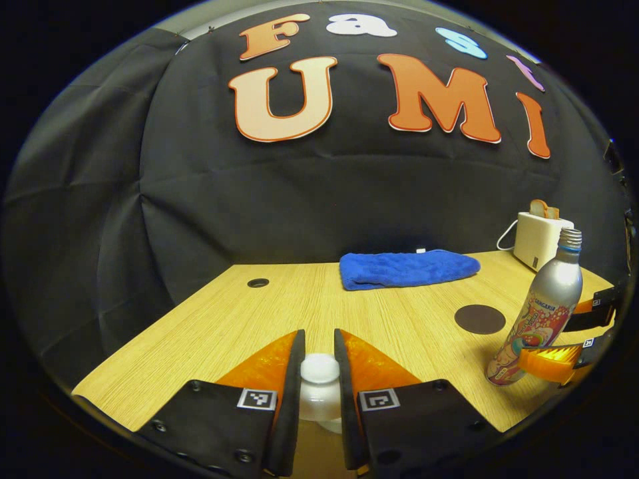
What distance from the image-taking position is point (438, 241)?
0.537m

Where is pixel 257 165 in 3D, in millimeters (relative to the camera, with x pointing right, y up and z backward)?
(-165, 226, -521)

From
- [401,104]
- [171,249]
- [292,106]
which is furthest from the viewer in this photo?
[171,249]

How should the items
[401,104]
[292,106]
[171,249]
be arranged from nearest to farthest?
[401,104]
[292,106]
[171,249]

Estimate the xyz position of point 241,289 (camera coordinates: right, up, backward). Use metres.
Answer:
(-0.192, -0.140, -0.481)

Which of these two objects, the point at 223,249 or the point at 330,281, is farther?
the point at 223,249

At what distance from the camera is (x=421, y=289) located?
0.408m

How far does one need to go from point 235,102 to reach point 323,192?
428 mm

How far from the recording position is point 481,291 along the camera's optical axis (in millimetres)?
342

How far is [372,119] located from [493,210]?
46.8 cm

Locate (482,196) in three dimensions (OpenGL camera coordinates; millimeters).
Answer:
(474, 143, -468)

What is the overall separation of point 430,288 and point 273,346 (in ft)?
1.313

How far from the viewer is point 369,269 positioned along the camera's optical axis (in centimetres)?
48.1

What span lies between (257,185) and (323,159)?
0.633 feet

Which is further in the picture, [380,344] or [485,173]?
[485,173]

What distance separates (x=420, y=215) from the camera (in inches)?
20.36

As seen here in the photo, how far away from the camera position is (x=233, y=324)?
0.327 metres

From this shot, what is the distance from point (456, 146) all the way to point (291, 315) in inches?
24.22

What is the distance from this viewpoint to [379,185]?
0.507 meters

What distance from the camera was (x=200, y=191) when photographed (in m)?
0.540

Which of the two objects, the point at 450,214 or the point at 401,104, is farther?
the point at 450,214

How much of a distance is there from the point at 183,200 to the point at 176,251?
0.190 metres

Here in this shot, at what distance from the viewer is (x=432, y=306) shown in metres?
0.333
